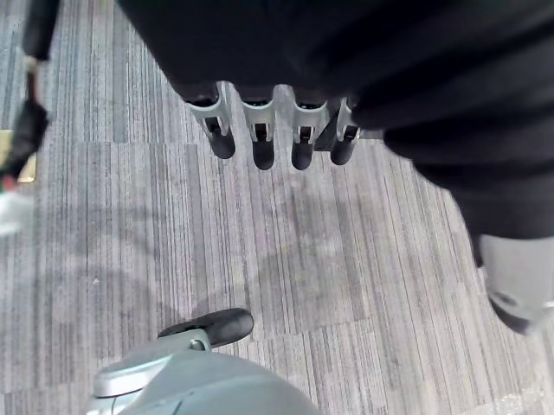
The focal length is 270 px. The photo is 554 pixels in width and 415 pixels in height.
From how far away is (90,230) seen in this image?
1.795ft

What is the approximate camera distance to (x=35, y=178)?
540 mm

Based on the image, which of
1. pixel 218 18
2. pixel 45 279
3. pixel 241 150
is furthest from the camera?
pixel 241 150

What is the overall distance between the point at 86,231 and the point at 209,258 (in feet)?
0.795

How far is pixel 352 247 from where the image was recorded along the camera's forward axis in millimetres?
707

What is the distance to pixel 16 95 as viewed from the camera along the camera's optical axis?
576 millimetres

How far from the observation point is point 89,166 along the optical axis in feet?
1.867

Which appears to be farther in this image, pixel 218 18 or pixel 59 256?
pixel 59 256

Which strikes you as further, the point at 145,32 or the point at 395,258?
the point at 395,258

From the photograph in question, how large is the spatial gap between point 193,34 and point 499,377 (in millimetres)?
1044

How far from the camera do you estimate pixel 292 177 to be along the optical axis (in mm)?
696

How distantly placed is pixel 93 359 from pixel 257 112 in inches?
23.25

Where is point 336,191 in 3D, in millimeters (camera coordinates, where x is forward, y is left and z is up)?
(726, -139, 87)

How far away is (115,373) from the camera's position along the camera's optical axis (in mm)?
255

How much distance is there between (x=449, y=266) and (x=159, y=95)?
88.8 cm

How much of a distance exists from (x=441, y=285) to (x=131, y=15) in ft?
2.868

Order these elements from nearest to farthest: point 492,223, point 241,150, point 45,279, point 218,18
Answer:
1. point 218,18
2. point 492,223
3. point 45,279
4. point 241,150

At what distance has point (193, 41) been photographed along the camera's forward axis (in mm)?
68

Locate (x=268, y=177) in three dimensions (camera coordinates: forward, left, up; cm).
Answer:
(68.0, 3.8, 11.6)

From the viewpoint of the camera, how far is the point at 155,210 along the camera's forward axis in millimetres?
591

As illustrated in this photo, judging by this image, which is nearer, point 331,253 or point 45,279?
point 45,279

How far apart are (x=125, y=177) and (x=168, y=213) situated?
11.7cm

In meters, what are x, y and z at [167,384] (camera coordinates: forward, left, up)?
(0.180, 0.077, -0.106)
